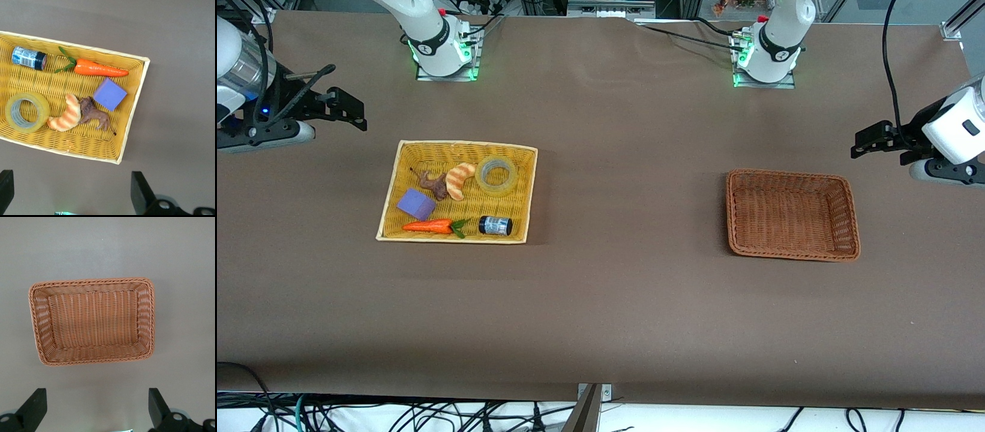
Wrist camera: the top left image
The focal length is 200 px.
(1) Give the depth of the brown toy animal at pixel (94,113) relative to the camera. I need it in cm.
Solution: About 55.3 cm.
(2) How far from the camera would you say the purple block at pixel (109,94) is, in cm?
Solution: Maybe 51.0 cm.
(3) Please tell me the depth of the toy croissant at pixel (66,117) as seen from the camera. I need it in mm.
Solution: Close to 555 mm.
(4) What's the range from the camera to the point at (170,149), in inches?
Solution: 24.3 in.
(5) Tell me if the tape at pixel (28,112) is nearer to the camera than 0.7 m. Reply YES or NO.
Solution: YES.
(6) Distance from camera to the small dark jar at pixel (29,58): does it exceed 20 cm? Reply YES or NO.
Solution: YES.
